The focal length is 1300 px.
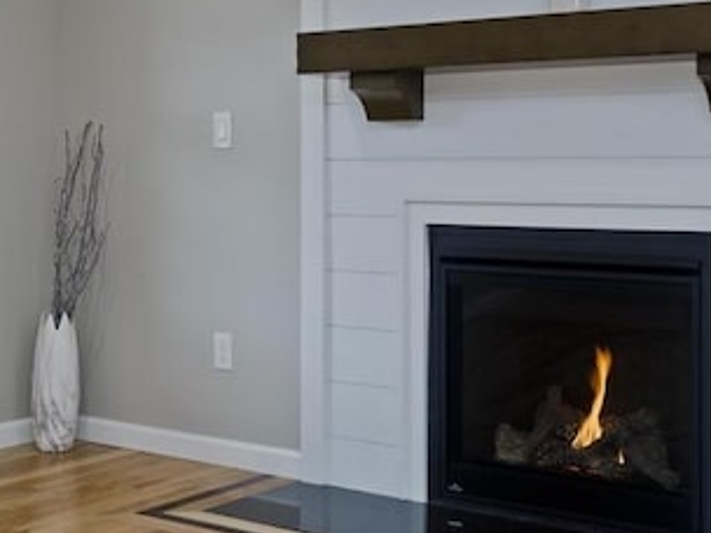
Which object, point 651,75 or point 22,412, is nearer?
point 651,75

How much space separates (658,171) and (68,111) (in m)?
2.23

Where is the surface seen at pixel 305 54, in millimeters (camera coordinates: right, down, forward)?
(-144, -608, 3710)

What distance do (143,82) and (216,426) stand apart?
1204mm

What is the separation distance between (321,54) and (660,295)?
1.14 meters

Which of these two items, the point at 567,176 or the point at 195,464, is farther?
the point at 195,464

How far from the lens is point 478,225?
3.70 meters

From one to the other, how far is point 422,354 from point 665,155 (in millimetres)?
923

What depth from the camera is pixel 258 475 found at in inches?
163

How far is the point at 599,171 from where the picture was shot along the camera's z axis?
3463 millimetres

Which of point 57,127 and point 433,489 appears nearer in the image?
point 433,489

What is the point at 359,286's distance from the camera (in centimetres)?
391

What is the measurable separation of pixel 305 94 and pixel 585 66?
0.92 m

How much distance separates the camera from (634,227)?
136 inches

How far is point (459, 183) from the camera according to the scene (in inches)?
146

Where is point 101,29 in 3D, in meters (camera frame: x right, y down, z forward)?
(-0.90, -0.84, 4.53)

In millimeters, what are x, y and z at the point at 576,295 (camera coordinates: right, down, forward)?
(598, 78, 3595)

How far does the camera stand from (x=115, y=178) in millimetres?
4526

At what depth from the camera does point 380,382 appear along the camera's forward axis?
3880 millimetres

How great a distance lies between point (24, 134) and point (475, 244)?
1.78m

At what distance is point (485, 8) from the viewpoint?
361 centimetres
